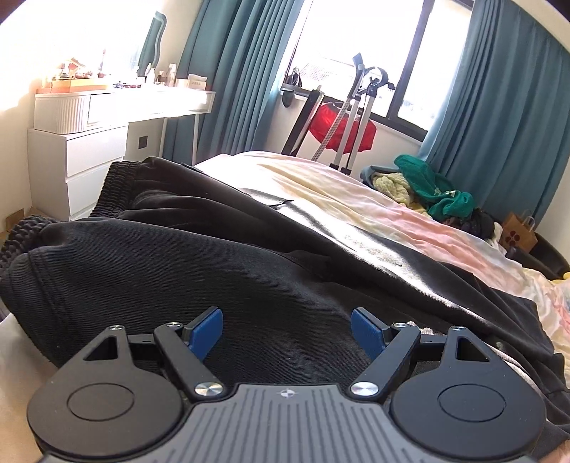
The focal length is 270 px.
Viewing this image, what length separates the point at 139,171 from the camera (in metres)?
0.349

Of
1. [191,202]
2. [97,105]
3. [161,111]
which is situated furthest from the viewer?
[161,111]

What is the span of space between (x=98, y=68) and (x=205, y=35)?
3.414 feet

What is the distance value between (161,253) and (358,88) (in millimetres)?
1283

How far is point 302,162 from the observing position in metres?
0.721

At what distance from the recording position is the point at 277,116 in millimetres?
1729

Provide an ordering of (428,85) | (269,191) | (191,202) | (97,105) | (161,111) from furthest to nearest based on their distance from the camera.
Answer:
(428,85) > (161,111) > (97,105) > (269,191) > (191,202)

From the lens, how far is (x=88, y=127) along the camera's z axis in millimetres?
726

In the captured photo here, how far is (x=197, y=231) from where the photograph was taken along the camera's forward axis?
276 millimetres

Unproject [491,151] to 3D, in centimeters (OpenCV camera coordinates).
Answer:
(146.3, -70.1, 140.3)

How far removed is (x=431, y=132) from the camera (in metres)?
1.484

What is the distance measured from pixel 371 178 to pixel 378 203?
993mm

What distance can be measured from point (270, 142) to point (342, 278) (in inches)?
67.75

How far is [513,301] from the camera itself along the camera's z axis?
0.469 m

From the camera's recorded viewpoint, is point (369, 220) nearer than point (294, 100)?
Yes

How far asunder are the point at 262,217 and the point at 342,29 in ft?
6.669

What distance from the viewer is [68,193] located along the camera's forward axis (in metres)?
0.759

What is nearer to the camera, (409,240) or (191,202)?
(191,202)

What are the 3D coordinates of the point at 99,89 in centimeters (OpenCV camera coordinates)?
(-75.6, -63.7, 71.4)

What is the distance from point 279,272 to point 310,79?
198.7 centimetres

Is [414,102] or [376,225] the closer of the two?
[376,225]

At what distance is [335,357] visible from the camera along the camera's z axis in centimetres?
21.0

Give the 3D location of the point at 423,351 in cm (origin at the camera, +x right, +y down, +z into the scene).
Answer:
(5.2, 3.9, 8.7)
